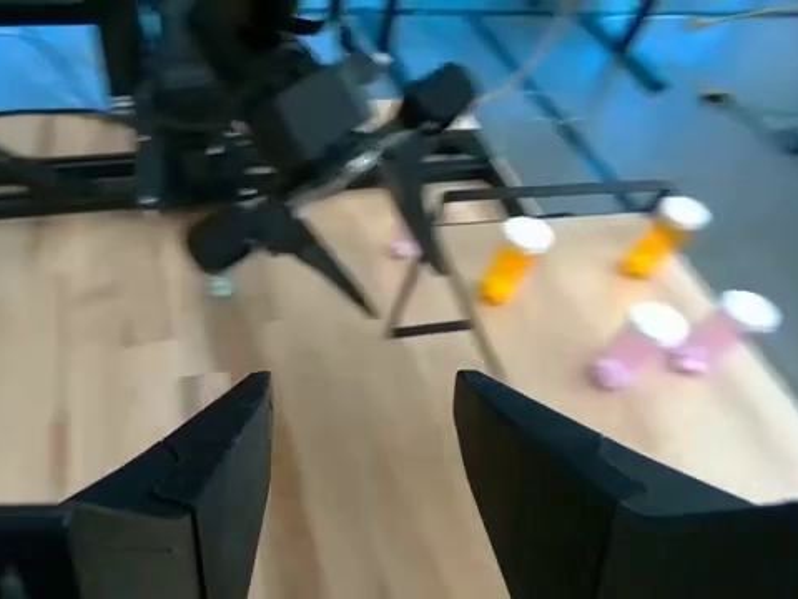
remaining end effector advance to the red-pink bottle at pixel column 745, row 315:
7 inches.
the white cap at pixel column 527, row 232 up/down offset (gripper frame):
1 inch down.
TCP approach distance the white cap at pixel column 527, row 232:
10 inches.
